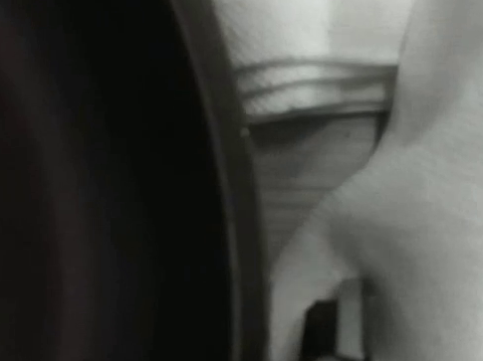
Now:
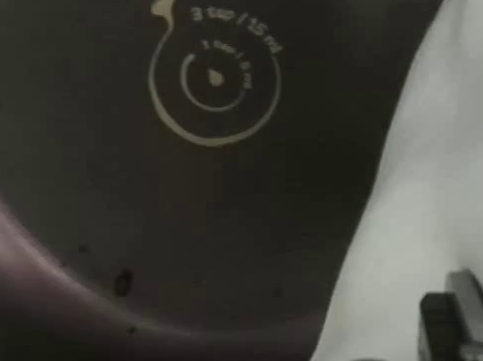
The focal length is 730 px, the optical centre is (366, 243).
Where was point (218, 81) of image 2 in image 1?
out of view
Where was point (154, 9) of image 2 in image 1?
out of view
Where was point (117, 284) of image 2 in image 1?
out of view
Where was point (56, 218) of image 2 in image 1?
out of view
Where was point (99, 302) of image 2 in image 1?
out of view
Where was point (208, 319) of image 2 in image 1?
out of view
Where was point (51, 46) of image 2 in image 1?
out of view
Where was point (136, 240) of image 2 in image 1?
out of view
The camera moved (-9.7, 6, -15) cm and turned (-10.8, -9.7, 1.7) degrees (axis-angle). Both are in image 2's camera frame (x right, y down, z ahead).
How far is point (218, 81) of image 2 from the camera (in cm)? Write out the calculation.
In image 1: out of view, so can't triangulate
Depth ≈ 32.6 cm
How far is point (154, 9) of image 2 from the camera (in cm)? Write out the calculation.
In image 1: out of view, so can't triangulate
Depth ≈ 31.7 cm
